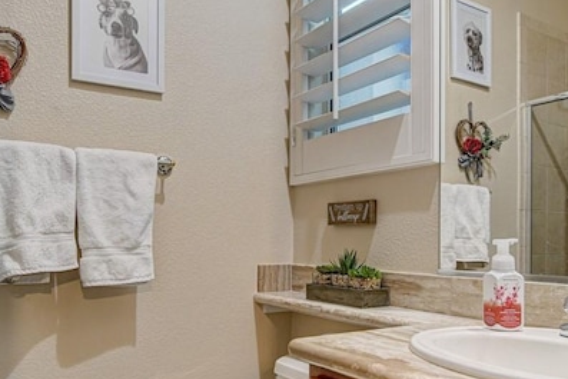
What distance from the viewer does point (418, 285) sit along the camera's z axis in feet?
4.55

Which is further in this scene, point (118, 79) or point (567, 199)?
point (118, 79)

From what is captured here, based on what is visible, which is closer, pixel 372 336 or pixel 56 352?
pixel 372 336

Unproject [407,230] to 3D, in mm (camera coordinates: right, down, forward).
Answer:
(365, 127, 1468)

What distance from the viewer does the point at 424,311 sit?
1.35 m

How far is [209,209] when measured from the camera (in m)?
1.65

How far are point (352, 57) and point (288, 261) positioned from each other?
75 cm

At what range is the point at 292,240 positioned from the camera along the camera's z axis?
1858mm

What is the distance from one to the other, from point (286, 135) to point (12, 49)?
0.95m

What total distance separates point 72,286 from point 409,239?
102 cm

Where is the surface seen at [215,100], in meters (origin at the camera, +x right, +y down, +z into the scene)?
(-0.24, -0.30, 1.70)

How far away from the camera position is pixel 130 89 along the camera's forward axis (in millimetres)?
1532

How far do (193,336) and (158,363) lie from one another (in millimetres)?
147

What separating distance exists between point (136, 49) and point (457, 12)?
95 centimetres

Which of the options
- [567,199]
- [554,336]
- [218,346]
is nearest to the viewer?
[554,336]

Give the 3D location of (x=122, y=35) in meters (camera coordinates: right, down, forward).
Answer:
(-0.50, -0.48, 1.52)

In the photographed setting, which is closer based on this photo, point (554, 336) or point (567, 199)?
point (554, 336)

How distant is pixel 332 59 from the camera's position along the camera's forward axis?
1.68 meters

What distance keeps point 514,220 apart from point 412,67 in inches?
20.1

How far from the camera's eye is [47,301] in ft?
4.41

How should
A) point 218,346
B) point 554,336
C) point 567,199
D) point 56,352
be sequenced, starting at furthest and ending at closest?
point 218,346 > point 56,352 > point 567,199 > point 554,336

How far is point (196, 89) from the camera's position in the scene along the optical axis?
65.5 inches

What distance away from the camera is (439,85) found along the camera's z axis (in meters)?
1.38
